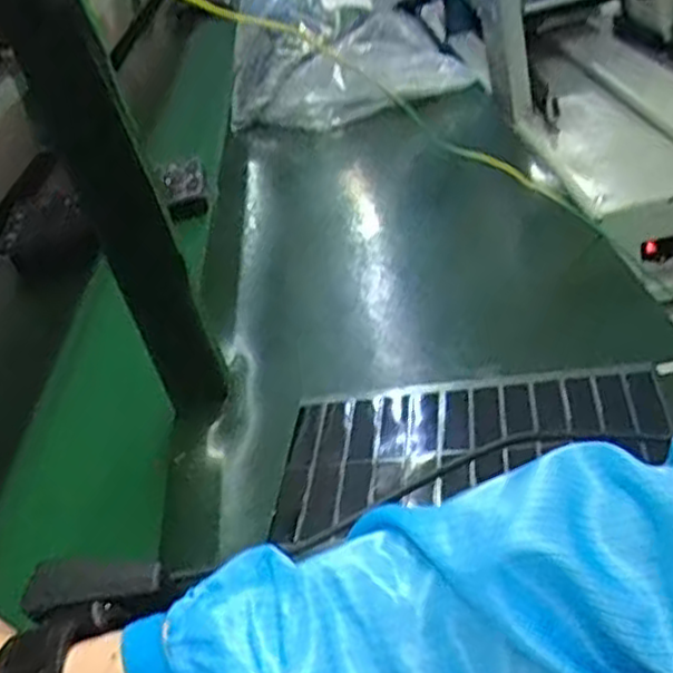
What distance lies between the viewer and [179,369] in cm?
60.7

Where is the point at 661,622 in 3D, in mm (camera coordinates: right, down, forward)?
(115, 101, 287)

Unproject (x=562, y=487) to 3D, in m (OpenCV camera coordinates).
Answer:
(0.092, 0.062, 0.335)

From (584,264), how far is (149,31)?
1423 mm

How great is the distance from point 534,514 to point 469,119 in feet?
2.55

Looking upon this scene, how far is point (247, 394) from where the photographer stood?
0.64 m

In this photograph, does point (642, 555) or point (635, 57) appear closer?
point (642, 555)

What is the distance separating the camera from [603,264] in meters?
0.89

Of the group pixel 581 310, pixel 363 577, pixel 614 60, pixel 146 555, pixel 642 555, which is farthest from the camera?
pixel 614 60

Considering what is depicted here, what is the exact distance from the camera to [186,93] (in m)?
1.31

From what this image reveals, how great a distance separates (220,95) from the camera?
3.874ft

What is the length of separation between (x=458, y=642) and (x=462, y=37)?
1223mm

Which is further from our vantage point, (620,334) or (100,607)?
(620,334)

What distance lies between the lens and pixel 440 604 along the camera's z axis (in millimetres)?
323

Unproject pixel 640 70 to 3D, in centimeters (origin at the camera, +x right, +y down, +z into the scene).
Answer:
(39.2, -34.3, 105.7)

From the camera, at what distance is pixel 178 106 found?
1335mm

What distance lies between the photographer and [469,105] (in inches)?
39.00

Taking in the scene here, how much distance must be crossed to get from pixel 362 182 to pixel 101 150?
2.013 feet

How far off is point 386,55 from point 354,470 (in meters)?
0.66

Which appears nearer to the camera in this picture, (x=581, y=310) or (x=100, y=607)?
(x=100, y=607)

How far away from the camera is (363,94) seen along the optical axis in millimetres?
1022

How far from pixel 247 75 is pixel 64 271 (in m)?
0.37

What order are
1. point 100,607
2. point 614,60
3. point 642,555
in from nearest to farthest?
point 642,555
point 100,607
point 614,60
